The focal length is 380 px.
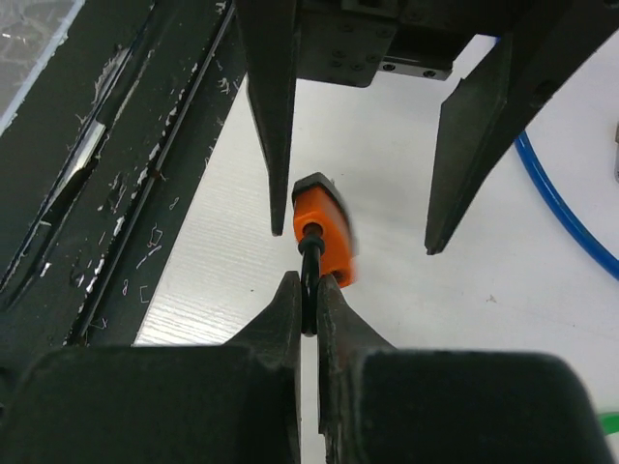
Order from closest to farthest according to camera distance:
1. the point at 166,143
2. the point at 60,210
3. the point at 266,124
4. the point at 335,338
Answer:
the point at 335,338
the point at 266,124
the point at 60,210
the point at 166,143

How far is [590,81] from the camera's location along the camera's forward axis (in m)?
0.398

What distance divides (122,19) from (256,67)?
0.313 metres

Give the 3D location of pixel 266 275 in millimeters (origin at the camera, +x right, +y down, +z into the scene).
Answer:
(-37, 32, 304)

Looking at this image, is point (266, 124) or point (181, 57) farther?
point (181, 57)

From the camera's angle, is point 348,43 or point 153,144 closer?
point 348,43

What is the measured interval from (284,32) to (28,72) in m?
0.328

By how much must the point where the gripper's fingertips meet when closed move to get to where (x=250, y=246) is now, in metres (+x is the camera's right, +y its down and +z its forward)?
(-0.051, -0.010, 0.160)

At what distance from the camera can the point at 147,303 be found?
304 millimetres

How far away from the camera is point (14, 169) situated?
301 mm

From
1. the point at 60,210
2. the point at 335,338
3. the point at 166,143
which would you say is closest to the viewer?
the point at 335,338

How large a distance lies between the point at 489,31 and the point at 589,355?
301mm

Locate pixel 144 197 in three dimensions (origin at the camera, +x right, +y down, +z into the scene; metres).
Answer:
(-0.146, -0.034, 0.326)

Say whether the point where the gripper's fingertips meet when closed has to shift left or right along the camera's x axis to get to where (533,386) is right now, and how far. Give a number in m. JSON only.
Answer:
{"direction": "right", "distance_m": 0.020}

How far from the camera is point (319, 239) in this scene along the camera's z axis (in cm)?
14.9

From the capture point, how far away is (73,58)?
0.334m

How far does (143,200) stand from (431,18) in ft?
0.896

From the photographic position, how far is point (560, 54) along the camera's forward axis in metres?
0.116

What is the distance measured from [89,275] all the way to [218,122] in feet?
0.566

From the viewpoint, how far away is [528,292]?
324mm

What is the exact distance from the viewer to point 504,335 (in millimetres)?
311

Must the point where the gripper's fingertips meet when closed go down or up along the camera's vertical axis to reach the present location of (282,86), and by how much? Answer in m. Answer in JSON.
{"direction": "up", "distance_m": 0.070}

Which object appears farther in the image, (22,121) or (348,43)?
(22,121)

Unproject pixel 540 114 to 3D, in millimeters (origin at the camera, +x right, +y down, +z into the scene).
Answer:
(230, -124, 379)

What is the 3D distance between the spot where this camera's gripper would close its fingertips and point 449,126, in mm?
99

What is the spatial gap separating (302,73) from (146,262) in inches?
8.37

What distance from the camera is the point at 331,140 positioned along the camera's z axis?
345 mm
